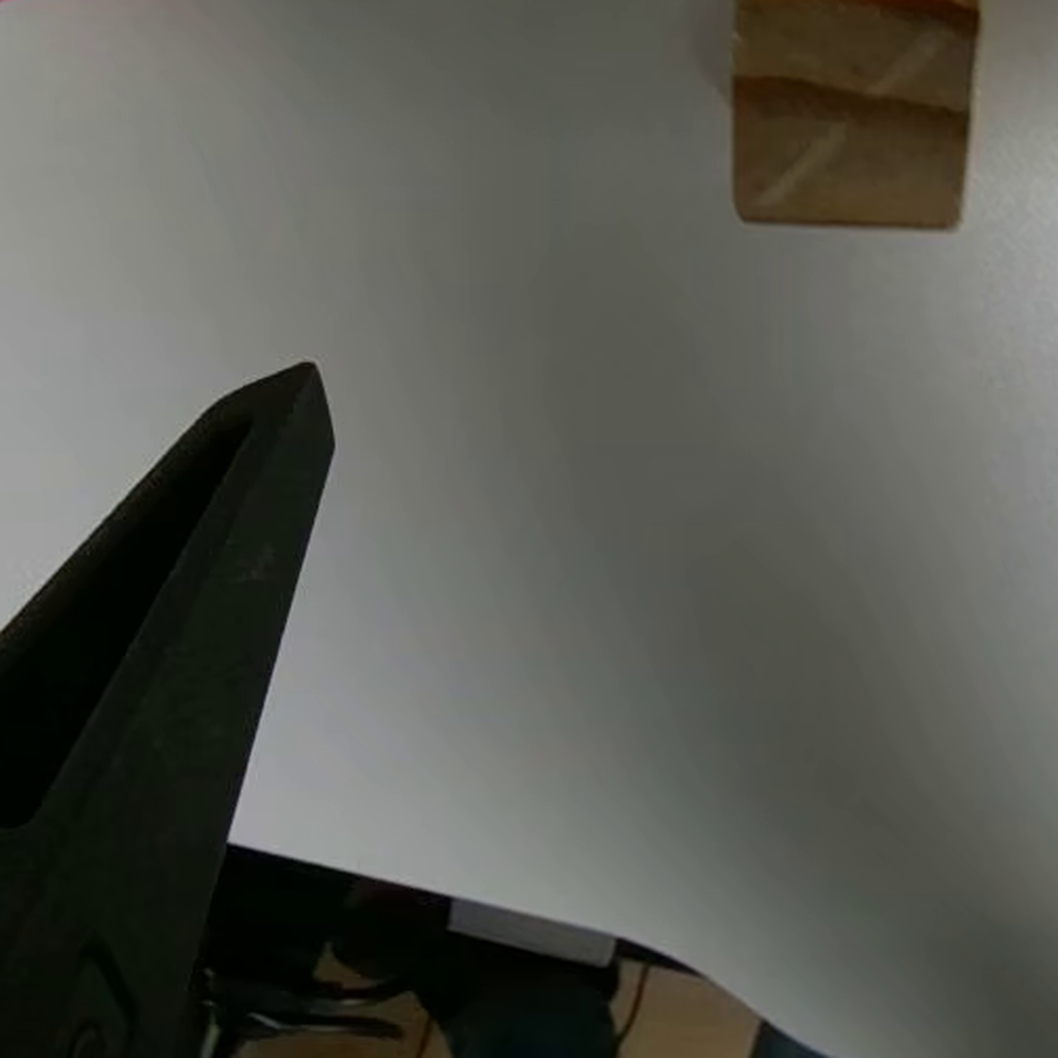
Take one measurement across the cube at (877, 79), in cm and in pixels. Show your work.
True size ~ 2.4 cm
Opposite edges: (732, 75), (973, 83)
Size in pixels = sqrt((973 - 732)**2 + (83 - 75)**2) = 241 px
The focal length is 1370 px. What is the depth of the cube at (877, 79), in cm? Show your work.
Distance = focal length * true size / size in pixels = 1370 * 2.4 / 241 = 13.6 cm
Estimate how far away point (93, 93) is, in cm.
17.7
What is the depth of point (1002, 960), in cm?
25.3
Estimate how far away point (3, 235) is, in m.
0.189
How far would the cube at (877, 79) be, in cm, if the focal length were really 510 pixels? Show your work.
Distance = focal length * true size / size in pixels = 510 * 2.4 / 241 = 5.1 cm
